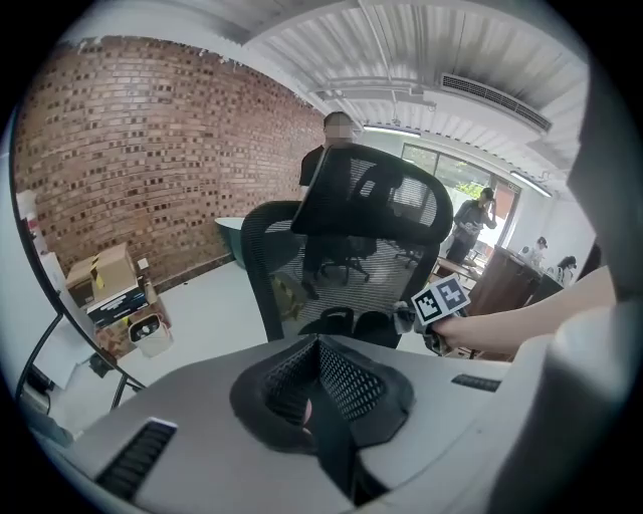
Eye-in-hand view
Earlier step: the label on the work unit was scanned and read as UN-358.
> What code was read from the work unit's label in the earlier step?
UN-358
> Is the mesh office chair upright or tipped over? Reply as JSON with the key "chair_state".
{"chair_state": "upright"}
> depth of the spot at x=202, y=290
Around 1240 mm.
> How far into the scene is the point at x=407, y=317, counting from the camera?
Around 338 mm.
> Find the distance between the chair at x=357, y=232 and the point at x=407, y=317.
Around 270 mm.
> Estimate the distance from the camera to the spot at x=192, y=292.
Around 1183 mm.
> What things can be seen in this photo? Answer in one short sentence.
A black mesh office chair, a brick wall, cardboard boxes, a hand-held black-and-white marker, a pale desk and several people are in view.
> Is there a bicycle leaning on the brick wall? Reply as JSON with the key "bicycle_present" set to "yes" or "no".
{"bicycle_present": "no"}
